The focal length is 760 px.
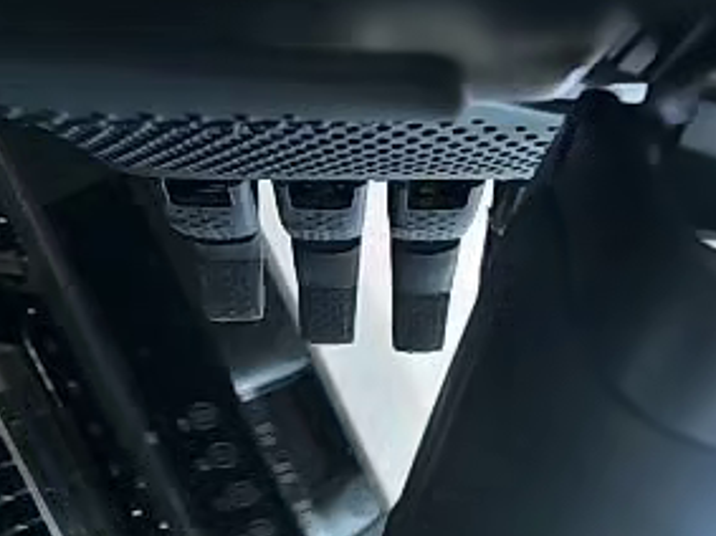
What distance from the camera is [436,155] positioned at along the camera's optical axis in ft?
0.345

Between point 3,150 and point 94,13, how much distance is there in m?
0.434

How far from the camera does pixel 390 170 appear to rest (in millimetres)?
109

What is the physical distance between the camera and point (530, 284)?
0.070 metres

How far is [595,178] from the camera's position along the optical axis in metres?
0.064

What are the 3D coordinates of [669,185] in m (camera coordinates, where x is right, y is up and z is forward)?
(0.024, 0.006, 0.059)

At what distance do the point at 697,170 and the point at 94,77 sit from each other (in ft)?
0.155

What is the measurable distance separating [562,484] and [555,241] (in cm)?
2.3

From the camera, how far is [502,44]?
5.7 cm

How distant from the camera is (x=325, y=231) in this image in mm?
174

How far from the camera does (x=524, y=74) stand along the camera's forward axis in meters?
0.059

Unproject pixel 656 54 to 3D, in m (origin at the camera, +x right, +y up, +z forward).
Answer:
(0.022, 0.016, 0.058)

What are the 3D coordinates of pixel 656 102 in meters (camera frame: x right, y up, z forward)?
(0.023, 0.013, 0.060)

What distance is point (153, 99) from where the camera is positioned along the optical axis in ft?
0.213

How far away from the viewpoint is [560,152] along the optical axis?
69 mm

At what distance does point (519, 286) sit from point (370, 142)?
36 mm
